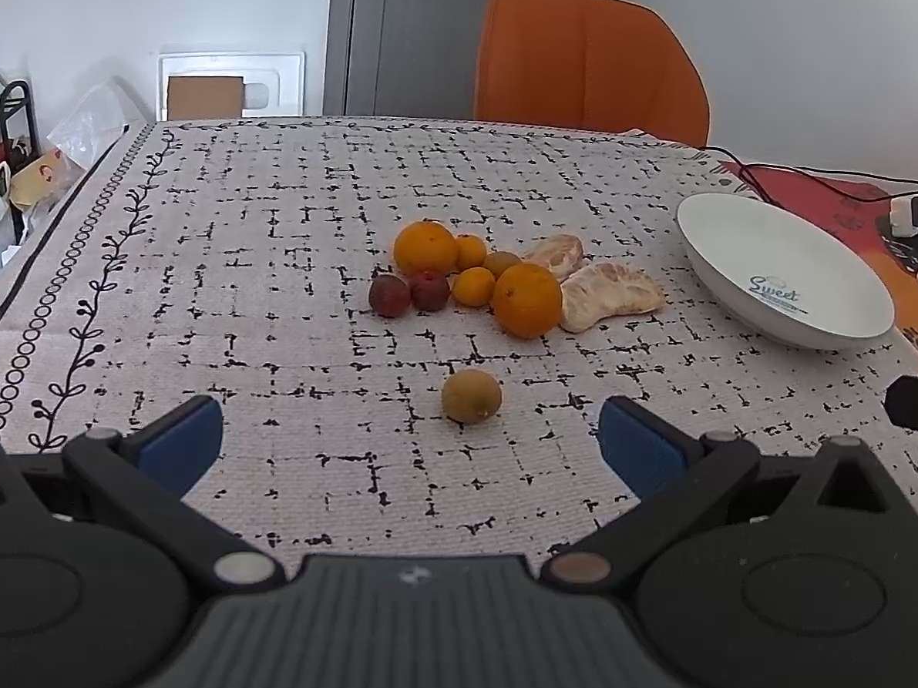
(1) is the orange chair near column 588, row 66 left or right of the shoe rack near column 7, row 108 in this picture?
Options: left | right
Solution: right
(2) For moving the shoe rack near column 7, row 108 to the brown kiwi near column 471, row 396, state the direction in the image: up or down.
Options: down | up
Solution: down
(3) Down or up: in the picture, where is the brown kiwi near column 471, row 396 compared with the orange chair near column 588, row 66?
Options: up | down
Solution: down
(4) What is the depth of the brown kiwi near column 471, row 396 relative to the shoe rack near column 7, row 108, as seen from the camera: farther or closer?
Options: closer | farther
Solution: closer
